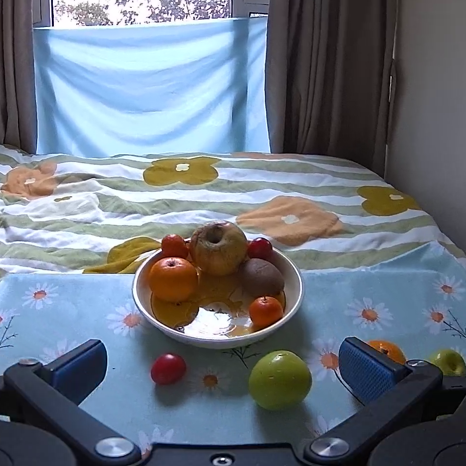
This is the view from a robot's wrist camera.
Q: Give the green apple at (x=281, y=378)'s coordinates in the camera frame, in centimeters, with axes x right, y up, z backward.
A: [4.9, -10.0, -29.3]
